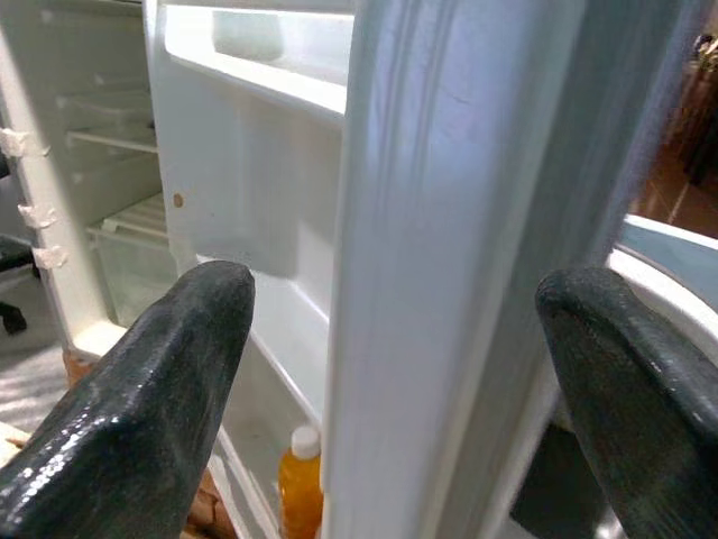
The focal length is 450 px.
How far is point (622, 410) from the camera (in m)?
0.072
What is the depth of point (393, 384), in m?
0.243
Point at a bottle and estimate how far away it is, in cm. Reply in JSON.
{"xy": [300, 491], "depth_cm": 47.1}
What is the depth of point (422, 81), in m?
0.165
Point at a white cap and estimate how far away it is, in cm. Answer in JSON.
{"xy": [305, 437], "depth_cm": 45.6}
